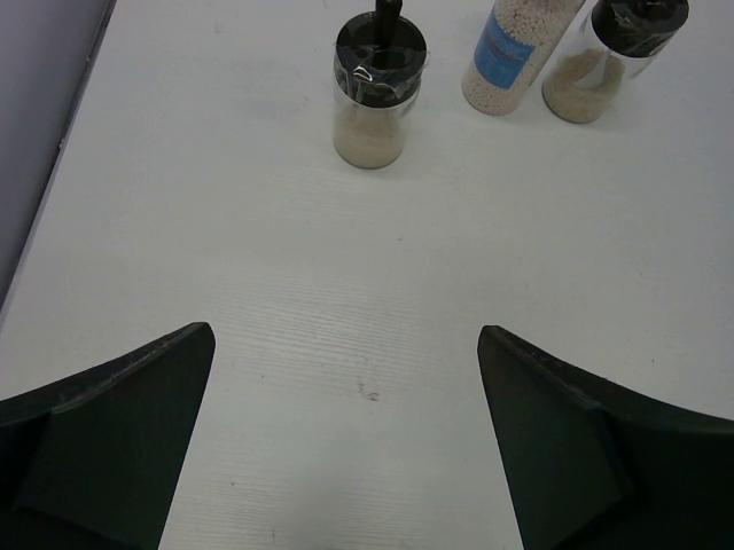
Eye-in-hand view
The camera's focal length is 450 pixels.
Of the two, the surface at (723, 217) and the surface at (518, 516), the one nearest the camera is the surface at (518, 516).
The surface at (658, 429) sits 0.063 meters from the camera.
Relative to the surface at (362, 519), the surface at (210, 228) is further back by 0.049 meters.
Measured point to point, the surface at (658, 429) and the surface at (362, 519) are 0.294 meters apart.
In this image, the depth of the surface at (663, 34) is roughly 0.319 meters.
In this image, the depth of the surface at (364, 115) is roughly 0.316 meters.
